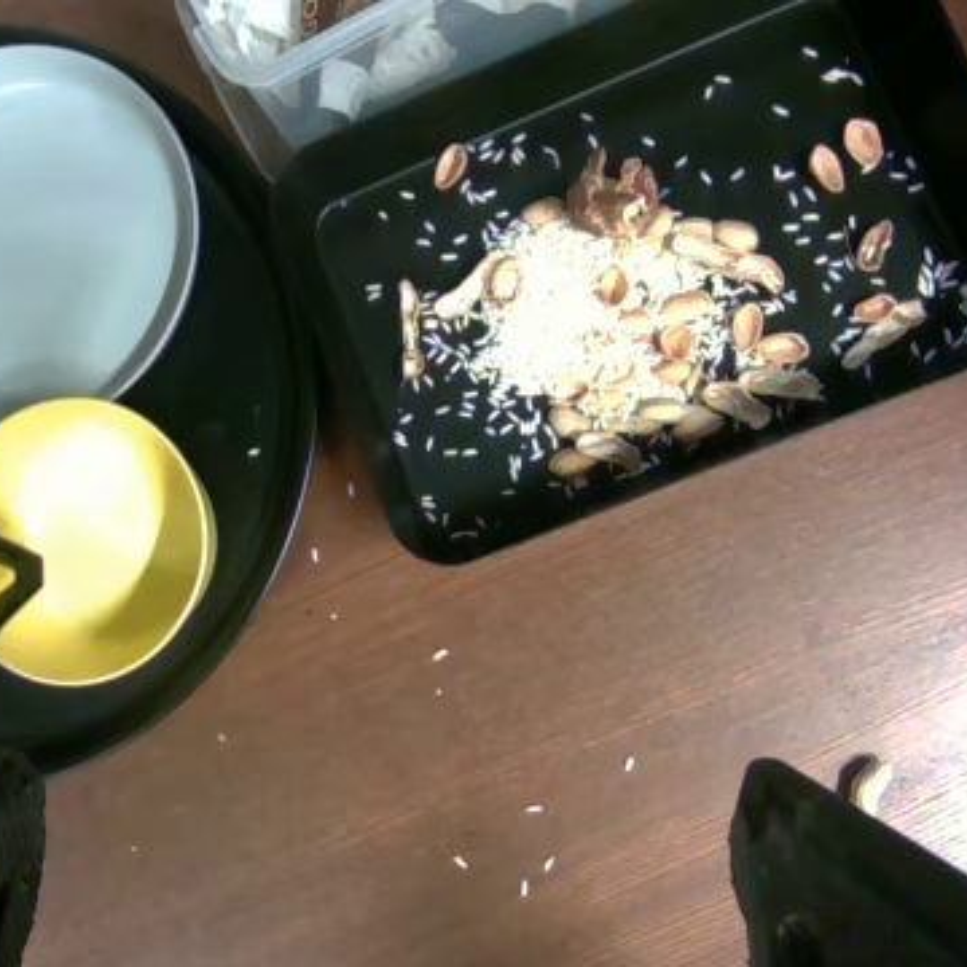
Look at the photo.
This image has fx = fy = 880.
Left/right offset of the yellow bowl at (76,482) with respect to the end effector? 0.139 metres to the left
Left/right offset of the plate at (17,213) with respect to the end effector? 0.181 metres to the left
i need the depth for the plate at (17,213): 0.424 metres
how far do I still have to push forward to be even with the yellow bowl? 0.282 metres
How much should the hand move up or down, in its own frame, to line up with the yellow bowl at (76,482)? 0.091 metres down
